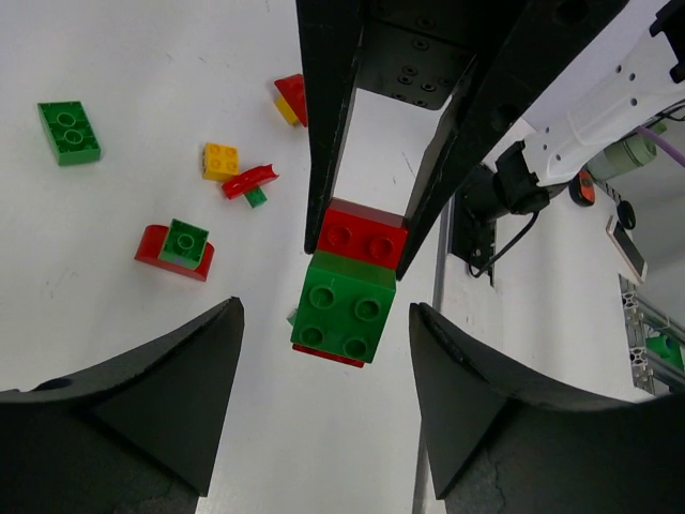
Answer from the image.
Input: How long is a straight line from the fingertips to the red lego seen at <360, 232>? Use centimetres. Digits only.
Output: 3.1
Input: Is the tiny green brick seen at <184, 245> left or right of the gripper, and by how much? Use centimetres.
Output: left by 12.9
